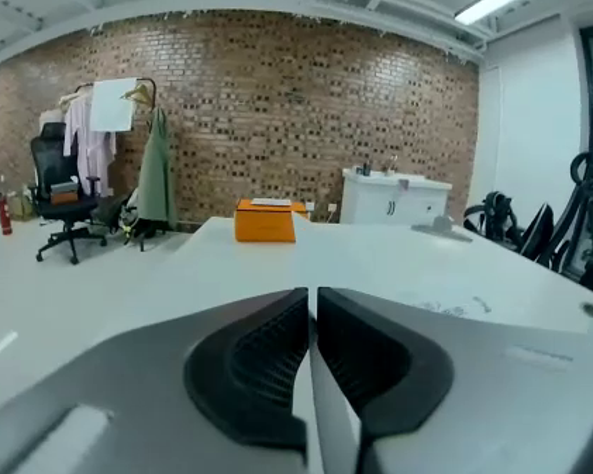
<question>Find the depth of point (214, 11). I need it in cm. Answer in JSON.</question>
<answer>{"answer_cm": 132.4}</answer>
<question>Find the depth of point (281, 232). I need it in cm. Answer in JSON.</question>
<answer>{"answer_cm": 45.0}</answer>
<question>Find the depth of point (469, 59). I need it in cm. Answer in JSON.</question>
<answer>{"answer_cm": 155.0}</answer>
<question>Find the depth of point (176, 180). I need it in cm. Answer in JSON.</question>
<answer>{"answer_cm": 202.5}</answer>
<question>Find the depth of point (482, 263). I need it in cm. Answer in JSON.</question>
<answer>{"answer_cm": 38.3}</answer>
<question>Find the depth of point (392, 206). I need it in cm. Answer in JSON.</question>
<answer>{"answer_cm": 179.8}</answer>
